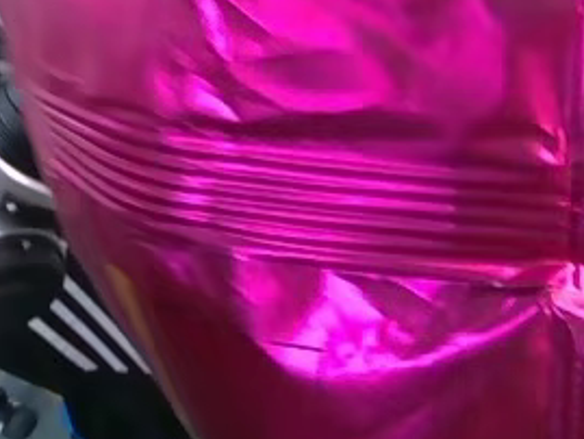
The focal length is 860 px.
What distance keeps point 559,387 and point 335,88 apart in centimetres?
3.0

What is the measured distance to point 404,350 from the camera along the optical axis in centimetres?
7.2

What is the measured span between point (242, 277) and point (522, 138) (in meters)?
0.03

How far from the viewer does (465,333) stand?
0.225 feet

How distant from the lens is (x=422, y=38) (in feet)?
0.23

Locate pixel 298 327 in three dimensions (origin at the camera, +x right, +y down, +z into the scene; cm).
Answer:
(0.1, 1.0, 7.7)

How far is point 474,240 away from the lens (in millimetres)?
70

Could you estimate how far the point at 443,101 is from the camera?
70 mm

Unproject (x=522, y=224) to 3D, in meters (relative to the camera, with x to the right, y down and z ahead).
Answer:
(0.018, 0.000, 0.068)

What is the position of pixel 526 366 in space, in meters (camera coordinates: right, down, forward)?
(0.018, 0.011, 0.068)

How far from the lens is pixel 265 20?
7.1 centimetres

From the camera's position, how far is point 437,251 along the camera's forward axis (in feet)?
0.23

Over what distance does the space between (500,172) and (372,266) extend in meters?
0.01

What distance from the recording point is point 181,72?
76 millimetres

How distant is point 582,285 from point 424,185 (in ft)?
0.05

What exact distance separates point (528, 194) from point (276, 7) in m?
0.03

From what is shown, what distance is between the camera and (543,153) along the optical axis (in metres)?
0.07

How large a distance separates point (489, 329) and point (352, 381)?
14mm
